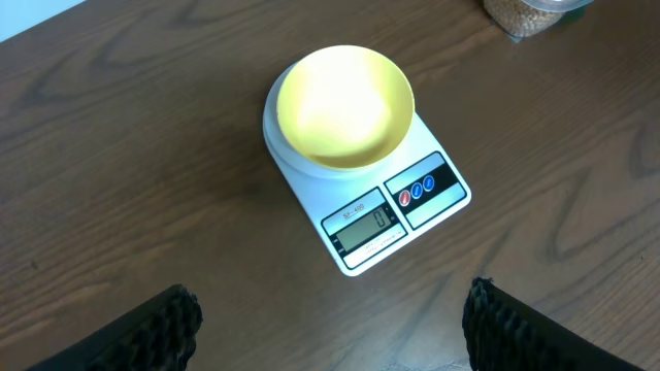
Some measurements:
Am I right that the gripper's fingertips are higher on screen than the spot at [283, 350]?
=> yes
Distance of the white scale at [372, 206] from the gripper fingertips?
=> 9.3 in
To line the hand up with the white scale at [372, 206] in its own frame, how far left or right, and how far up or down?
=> 1.5 in right, 3.5 in down
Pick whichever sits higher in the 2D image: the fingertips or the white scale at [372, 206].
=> the white scale at [372, 206]
